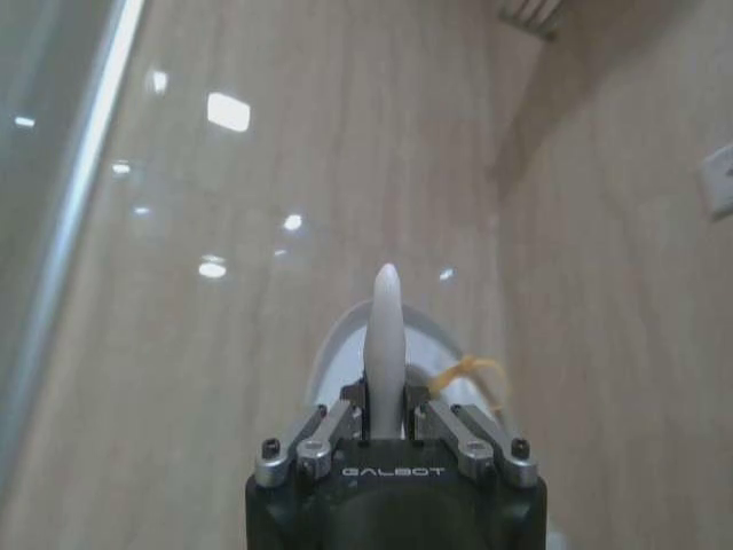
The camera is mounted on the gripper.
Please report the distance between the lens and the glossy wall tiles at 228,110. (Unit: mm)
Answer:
972 mm
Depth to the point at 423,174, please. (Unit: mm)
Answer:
1175 mm
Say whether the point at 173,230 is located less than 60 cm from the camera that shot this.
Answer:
No
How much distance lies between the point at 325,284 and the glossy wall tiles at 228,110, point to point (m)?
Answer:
0.430 m
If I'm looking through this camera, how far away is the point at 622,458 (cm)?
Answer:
76.5 cm
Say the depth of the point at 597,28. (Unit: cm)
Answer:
106.0 cm
